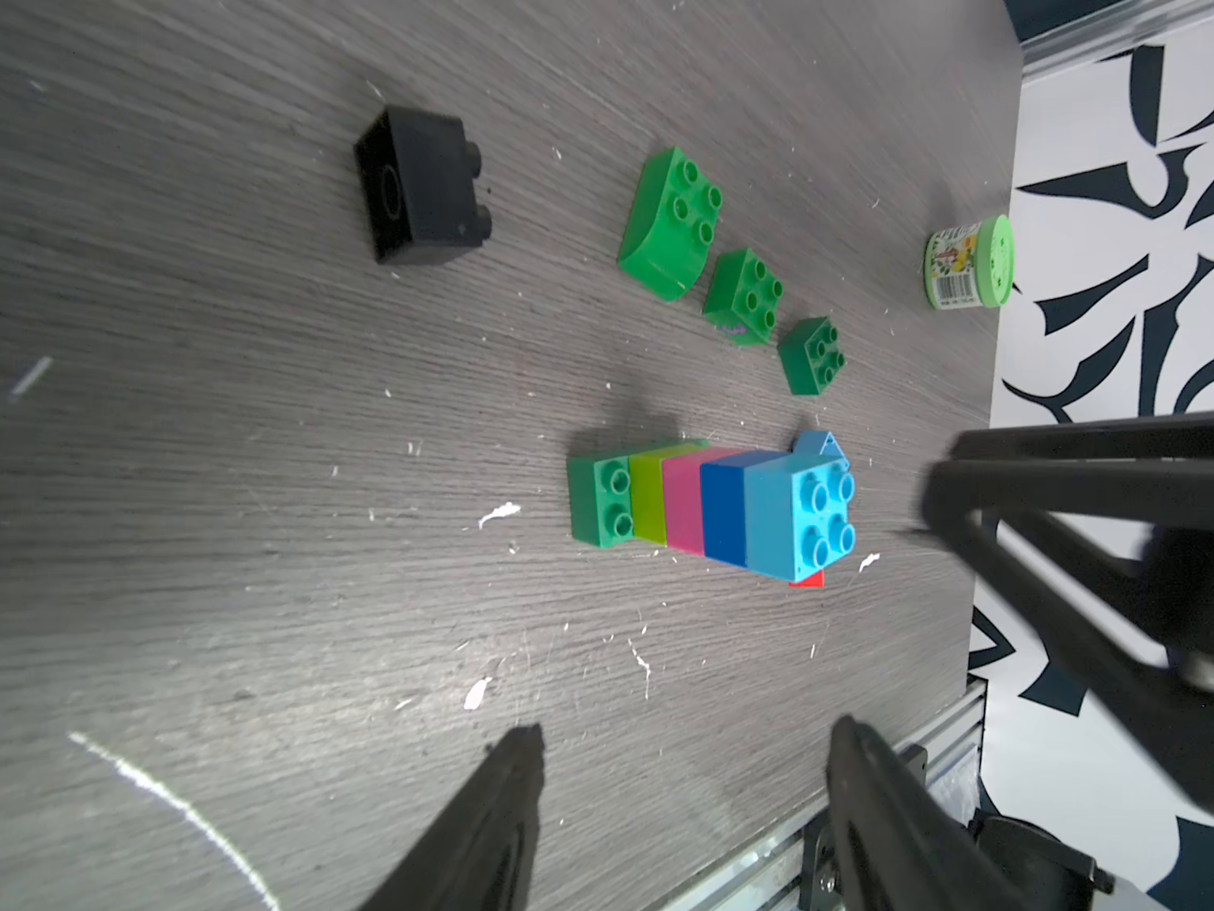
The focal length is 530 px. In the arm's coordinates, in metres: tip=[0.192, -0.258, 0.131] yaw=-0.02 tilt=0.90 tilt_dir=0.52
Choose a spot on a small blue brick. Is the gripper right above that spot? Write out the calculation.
Small blue brick: at (722, 476)
Where the gripper would land: (422, 608)
Gap right in the picture: about 0.068 m
Gap up in the picture: about 0.040 m
Picture right, in the arm's axes = (cos(yaw), sin(yaw)) = (cos(-0.02), sin(-0.02)) = (1.000, -0.020)
Picture up, in the arm's axes = (-sin(yaw), cos(yaw)) = (0.020, 1.000)
Move = gap right * picture right + gap up * picture up = 0.068 * (1.000, -0.020) + 0.040 * (0.020, 1.000) = (0.069, 0.039) m
Goal = tip + move = (0.192, -0.258) + (0.069, 0.039) = (0.261, -0.219) m
Length of the move = sqrt(0.069^2 + 0.039^2) = 0.079 m
Lined up (within 0.02 m)? 0.079 >= 0.02, so no
